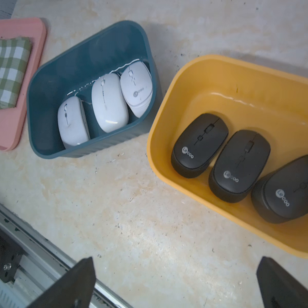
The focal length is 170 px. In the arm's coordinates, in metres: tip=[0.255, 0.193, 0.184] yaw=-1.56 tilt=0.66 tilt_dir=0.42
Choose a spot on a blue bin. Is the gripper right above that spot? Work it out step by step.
Blue bin: pixel (84, 53)
Spot straight below the gripper: (213, 213)
Gap right in the picture ≈ -0.205 m
Gap up in the picture ≈ 0.245 m
Picture right, in the arm's axes = (cos(yaw), sin(yaw)) = (cos(-1.56), sin(-1.56)) = (0.011, -1.000)
Picture up, in the arm's axes = (-sin(yaw), cos(yaw)) = (1.000, 0.011)
Move = gap right × picture right + gap up × picture up = -0.205 × (0.011, -1.000) + 0.245 × (1.000, 0.011) = (0.243, 0.208) m
New position = tip + move = (0.255, 0.193) + (0.243, 0.208) = (0.498, 0.401) m
Distance to move = √(0.243² + 0.208²) = 0.320 m
Lined up (within 0.02 m)? 0.320 ≥ 0.02, so no
